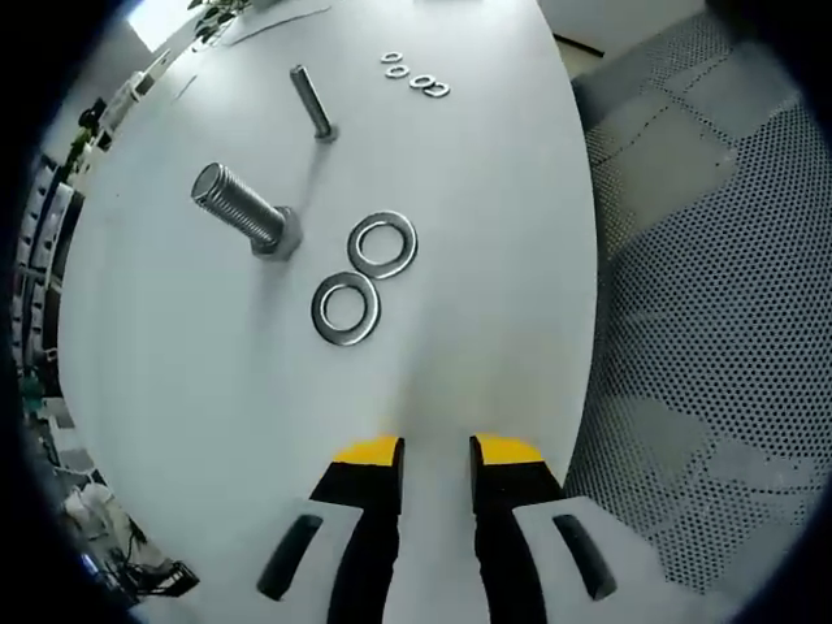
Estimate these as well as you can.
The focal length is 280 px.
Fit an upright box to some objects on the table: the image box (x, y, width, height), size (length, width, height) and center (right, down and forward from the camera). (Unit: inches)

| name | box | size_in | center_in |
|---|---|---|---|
| large metal bolt | [191, 162, 111, 97] | [1.0, 1.0, 2.6] | [-3.1, -1.8, 4.4] |

